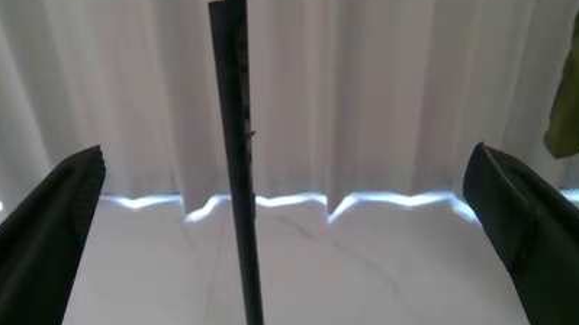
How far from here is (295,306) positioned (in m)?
1.093

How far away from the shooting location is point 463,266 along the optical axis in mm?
1207

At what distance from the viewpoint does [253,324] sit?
2.109ft

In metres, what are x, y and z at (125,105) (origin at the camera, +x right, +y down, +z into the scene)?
(-0.457, -0.160, 1.293)

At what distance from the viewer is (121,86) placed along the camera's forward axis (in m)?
1.261

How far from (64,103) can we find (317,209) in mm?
785

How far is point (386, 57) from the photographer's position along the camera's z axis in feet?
4.093

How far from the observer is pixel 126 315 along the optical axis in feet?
3.492

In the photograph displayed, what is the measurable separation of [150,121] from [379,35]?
0.658 metres

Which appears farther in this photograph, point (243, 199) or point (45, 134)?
point (45, 134)

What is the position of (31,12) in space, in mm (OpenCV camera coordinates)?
(-643, -376, 1132)

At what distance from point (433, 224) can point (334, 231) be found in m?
0.275

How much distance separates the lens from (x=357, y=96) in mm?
1303

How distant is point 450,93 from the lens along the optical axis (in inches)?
51.05

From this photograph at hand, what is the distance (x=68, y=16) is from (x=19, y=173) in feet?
1.626

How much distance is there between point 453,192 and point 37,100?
1.192m

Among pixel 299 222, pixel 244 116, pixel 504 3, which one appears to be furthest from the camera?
pixel 299 222

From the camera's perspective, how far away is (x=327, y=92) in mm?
1257

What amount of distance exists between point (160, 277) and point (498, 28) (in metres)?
1.024

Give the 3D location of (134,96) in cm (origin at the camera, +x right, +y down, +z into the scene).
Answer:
(-42.8, -18.2, 127.9)

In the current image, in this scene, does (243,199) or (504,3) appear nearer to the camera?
(243,199)

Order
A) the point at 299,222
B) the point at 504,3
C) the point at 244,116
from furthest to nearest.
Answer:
the point at 299,222 → the point at 504,3 → the point at 244,116
